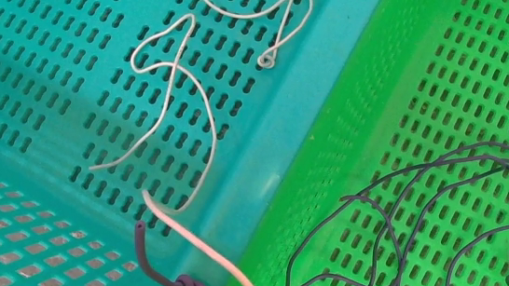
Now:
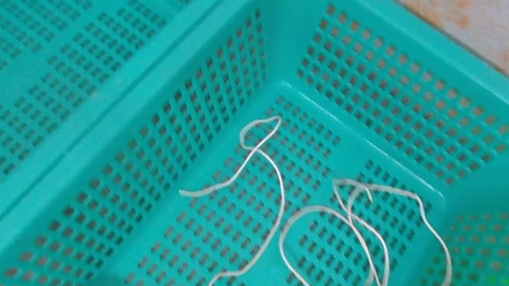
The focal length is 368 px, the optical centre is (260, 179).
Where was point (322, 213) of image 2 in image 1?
out of view
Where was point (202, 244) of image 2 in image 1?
out of view
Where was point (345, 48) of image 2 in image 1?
out of view
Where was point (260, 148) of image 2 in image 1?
out of view
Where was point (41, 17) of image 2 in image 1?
out of view
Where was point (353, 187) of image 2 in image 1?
out of view
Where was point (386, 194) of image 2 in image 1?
out of view
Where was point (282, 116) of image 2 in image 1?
out of view
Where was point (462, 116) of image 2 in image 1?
out of view
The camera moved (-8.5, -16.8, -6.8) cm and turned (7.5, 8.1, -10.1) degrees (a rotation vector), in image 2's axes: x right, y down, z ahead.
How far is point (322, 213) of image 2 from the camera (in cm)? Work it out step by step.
Match in image 1: out of view, so can't triangulate
Estimated depth ≈ 30.9 cm
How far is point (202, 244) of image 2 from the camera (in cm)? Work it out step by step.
Match in image 1: out of view, so can't triangulate
Estimated depth ≈ 29.1 cm
